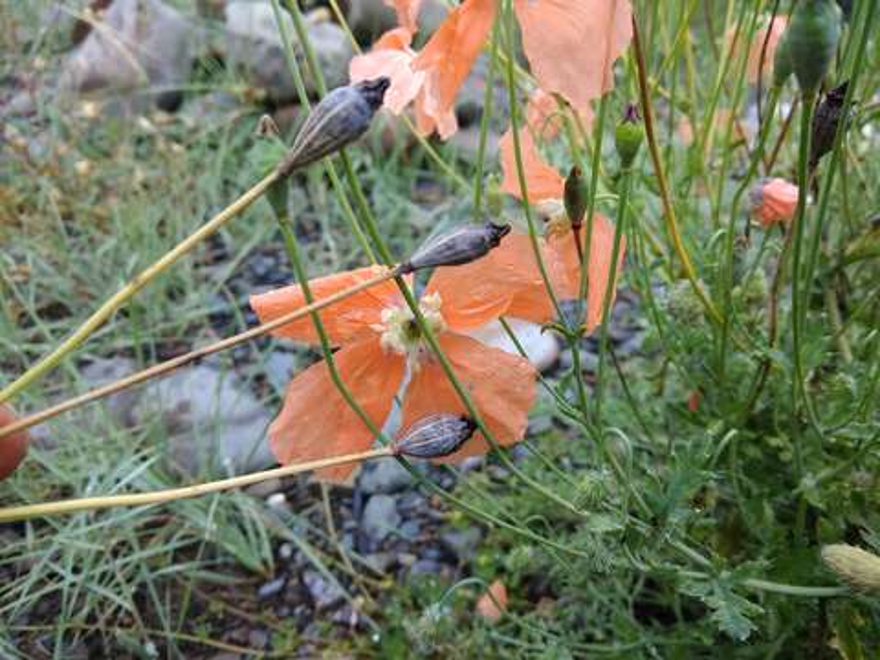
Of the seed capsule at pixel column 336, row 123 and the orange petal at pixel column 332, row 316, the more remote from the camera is the orange petal.
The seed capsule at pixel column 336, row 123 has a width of 0.007 metres.
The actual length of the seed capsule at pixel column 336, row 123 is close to 0.019 metres.
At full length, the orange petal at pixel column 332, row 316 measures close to 0.024 metres.
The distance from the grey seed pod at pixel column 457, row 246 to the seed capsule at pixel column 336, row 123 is 0.026 metres.
